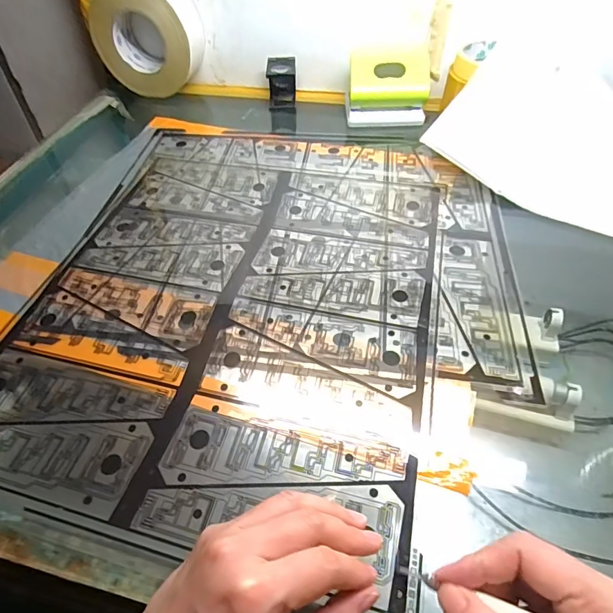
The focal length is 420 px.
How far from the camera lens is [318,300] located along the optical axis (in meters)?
0.365

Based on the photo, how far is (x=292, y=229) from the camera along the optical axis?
430 mm

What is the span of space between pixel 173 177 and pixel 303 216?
17.1 centimetres

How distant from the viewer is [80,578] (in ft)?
0.741

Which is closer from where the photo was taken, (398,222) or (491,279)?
(491,279)

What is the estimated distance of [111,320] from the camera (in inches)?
13.73

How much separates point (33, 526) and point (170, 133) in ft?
1.611

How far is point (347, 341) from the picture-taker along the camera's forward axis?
335 mm

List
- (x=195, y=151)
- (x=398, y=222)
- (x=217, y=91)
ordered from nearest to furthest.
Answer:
(x=398, y=222) < (x=195, y=151) < (x=217, y=91)

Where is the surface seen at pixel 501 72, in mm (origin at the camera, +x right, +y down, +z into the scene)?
(219, -264, 506)

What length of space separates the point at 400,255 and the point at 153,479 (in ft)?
0.923

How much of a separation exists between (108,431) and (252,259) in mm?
195

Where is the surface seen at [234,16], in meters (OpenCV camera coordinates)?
(-0.099, -0.394, 0.587)

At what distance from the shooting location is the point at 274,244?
414 millimetres

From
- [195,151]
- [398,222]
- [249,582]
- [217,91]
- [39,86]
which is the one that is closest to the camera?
[249,582]

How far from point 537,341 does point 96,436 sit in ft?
1.567

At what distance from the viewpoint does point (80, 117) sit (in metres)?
0.607

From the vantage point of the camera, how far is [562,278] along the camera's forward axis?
0.588 m

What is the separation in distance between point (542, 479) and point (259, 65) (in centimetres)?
63.3

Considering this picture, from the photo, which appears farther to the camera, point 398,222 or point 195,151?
point 195,151

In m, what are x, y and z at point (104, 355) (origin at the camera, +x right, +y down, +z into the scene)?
(-0.161, 0.039, 0.325)

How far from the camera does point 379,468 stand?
0.269 m

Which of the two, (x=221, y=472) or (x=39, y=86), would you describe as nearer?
(x=221, y=472)
